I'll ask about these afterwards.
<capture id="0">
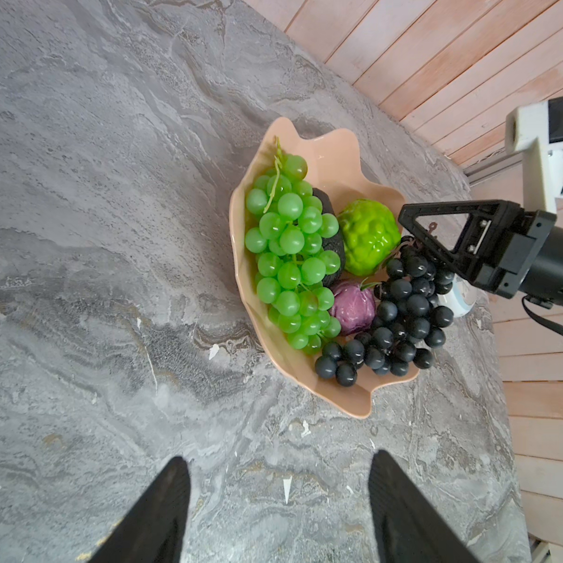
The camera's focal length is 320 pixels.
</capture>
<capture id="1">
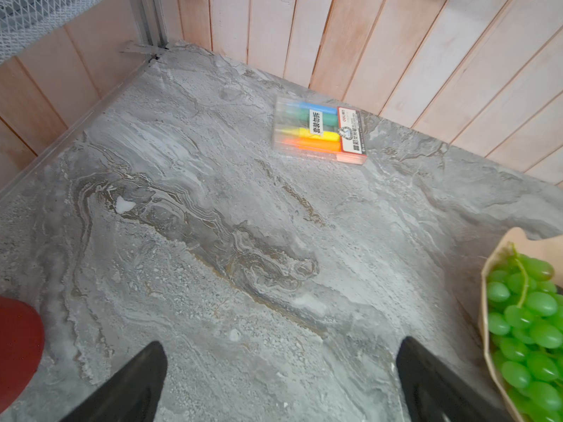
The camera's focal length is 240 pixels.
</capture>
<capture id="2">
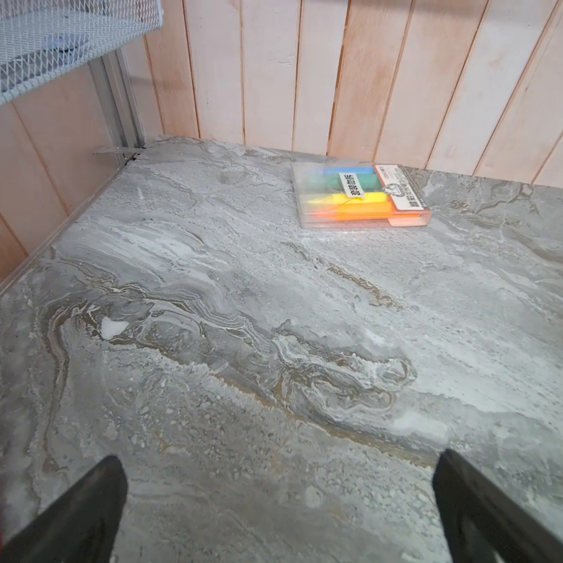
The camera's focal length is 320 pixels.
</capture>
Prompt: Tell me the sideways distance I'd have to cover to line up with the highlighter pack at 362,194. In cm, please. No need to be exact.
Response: Roughly 9 cm right.

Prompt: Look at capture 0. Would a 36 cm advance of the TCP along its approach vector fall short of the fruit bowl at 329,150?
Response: no

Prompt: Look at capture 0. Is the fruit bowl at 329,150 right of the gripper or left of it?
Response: Right.

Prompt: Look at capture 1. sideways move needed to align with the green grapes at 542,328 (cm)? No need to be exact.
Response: Around 21 cm right.

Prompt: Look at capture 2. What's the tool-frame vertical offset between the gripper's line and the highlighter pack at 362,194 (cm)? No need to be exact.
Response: Should be 2 cm up.

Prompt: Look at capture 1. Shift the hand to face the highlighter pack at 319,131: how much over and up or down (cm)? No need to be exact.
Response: 5 cm right and 4 cm up, roughly.

